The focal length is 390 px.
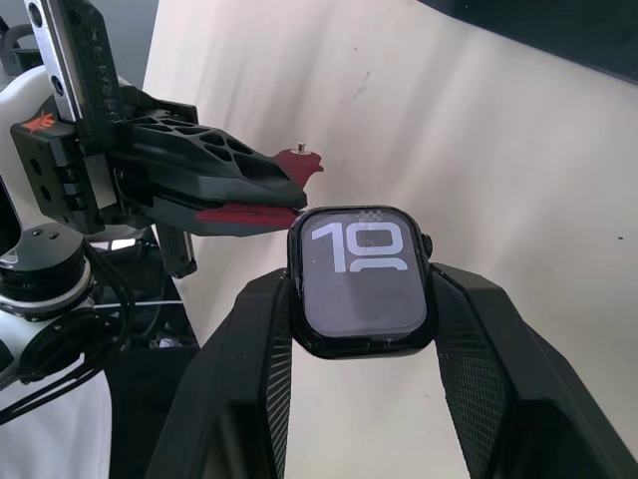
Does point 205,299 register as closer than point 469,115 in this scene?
No

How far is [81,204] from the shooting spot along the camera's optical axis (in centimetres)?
13.6

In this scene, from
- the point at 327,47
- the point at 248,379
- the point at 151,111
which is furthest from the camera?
the point at 327,47

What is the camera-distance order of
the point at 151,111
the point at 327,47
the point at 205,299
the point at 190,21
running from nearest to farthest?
the point at 151,111
the point at 327,47
the point at 205,299
the point at 190,21

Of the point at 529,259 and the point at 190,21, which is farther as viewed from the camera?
the point at 190,21

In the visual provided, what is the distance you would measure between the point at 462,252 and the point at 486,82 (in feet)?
0.191

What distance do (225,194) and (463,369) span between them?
7.5 cm

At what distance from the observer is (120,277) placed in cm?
33.0

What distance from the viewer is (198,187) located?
0.113 meters

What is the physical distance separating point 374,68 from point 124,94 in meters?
0.106

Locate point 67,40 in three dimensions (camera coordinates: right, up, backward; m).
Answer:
(-0.078, 0.061, -0.120)

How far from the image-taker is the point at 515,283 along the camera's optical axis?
0.117 metres

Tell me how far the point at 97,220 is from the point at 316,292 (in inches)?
3.81

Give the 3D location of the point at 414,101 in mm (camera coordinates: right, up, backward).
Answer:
(38, 54, -157)

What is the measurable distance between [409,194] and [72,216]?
0.413 feet

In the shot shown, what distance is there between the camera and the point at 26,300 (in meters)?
0.272

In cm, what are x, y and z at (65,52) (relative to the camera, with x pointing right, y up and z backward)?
(-7.9, 5.8, -12.1)

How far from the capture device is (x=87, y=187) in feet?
0.437

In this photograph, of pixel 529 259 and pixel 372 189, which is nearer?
pixel 529 259

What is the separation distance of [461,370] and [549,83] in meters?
0.090

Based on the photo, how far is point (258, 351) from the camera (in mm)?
65

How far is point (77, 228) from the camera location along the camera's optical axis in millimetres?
144

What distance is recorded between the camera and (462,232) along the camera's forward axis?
0.437 feet
